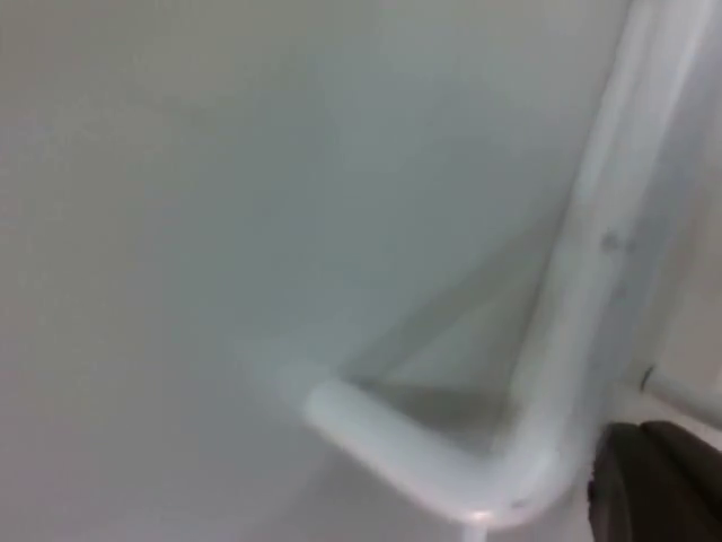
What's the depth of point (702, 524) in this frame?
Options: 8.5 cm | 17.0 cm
8.5 cm

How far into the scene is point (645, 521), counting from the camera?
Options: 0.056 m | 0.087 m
0.087 m

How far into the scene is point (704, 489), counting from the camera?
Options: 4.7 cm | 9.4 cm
9.4 cm

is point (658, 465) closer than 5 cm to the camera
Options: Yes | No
No

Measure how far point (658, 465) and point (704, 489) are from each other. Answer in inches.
0.3 in

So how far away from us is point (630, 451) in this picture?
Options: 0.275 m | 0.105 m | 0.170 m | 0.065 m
0.105 m

